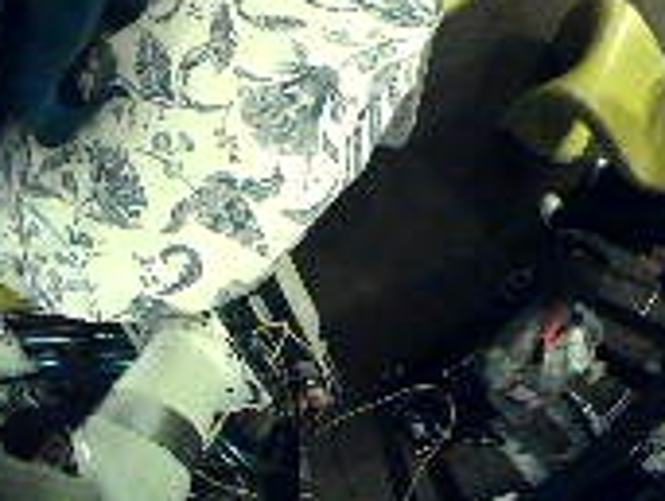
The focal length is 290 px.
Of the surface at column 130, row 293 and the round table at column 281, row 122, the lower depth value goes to the round table at column 281, row 122.
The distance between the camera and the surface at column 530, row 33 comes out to 88.3 centimetres.
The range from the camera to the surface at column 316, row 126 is 22.8 centimetres.
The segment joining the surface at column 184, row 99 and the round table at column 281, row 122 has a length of 9.1 centimetres.
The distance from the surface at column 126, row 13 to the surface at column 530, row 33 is 149.7 centimetres.
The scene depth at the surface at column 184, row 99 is 21.7 centimetres.
